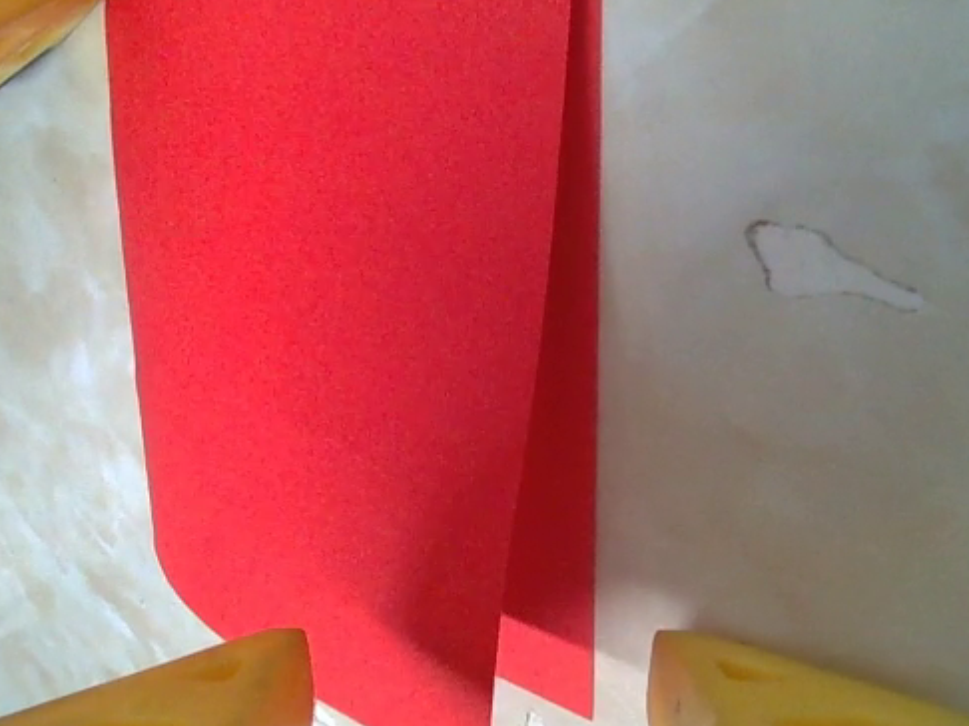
Give the along-axis distance from the fingertip plane to the sheet at x=337, y=286. 42 mm
